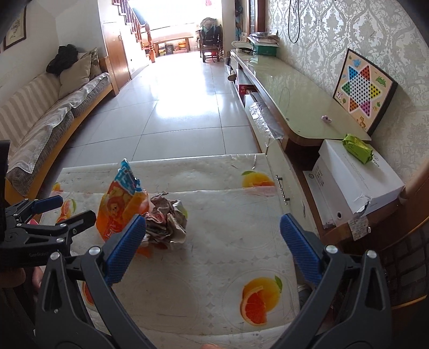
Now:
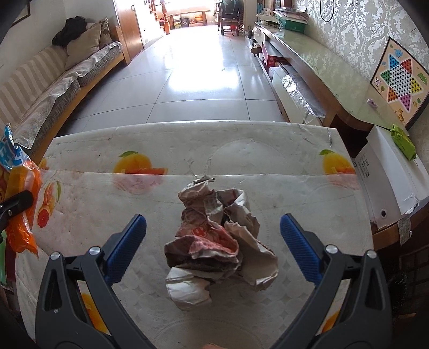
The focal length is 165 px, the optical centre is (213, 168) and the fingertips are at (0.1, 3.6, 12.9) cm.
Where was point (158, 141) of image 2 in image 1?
[139, 173]
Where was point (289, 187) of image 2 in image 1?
[213, 197]
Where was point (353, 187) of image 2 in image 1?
[267, 195]
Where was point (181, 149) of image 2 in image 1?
[152, 178]
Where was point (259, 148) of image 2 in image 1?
[198, 175]
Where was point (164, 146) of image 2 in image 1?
[142, 176]
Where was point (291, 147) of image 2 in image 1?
[220, 172]
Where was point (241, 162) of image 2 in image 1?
[186, 184]
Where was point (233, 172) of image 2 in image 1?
[180, 190]
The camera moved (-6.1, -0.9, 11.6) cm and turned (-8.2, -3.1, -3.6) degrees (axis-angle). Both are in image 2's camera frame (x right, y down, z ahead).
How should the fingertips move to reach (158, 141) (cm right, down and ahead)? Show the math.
Match in image 1: (139, 173)
Lens distortion: small
With the camera's turn undone = (139, 173) rotated by (8.2, 3.1, 3.6) degrees = (150, 145)
Parallax in x = 150 - 158 = -8 px, too small to triangulate
Estimated depth ≈ 19.1 cm
Right of the camera ≈ -6.6 cm
Down from the camera ≈ -3.2 cm
Offset = (right, down, depth) - fingertips = (-6.6, -3.2, 19.1) - (0.1, 3.6, 12.9) = (-6.7, -6.8, 6.2) cm
Would closing now pinch that exact spot? no
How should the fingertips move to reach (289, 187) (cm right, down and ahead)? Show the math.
Match in image 1: (213, 197)
Lens distortion: too large to triangulate
Estimated depth ≈ 14.8 cm
Right of the camera ≈ 7.4 cm
Down from the camera ≈ 1.8 cm
Offset = (right, down, depth) - fingertips = (7.4, 1.8, 14.8) - (0.1, 3.6, 12.9) = (7.3, -1.8, 1.9) cm
Would closing now pinch that exact spot? no
